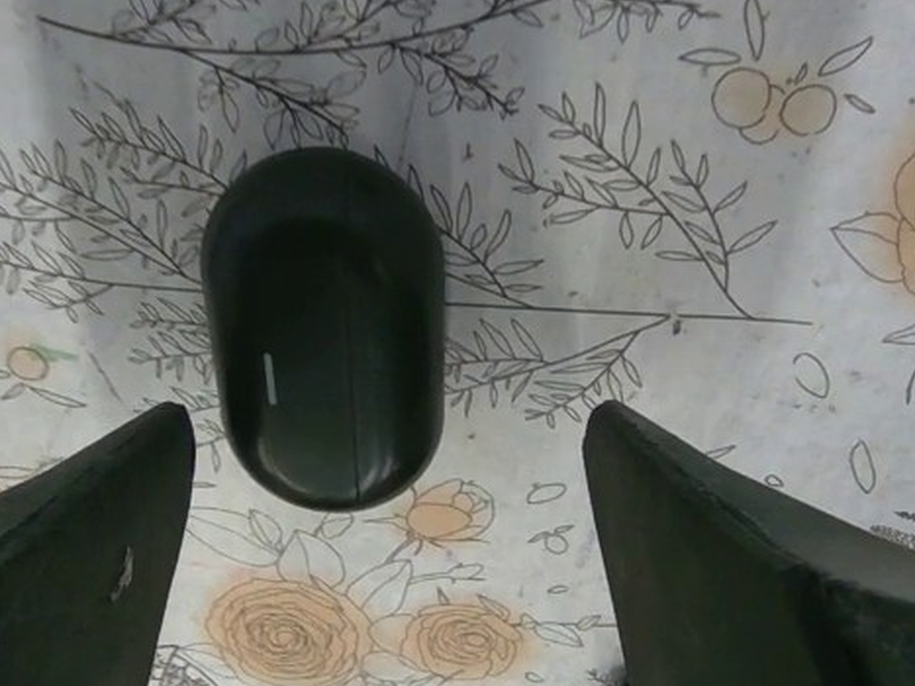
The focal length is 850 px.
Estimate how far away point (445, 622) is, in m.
0.194
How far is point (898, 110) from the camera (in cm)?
13.0
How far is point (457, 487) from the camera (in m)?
0.174
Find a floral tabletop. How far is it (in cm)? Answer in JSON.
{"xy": [770, 12], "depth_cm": 12.5}
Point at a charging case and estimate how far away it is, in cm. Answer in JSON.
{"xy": [320, 326], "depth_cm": 12.9}
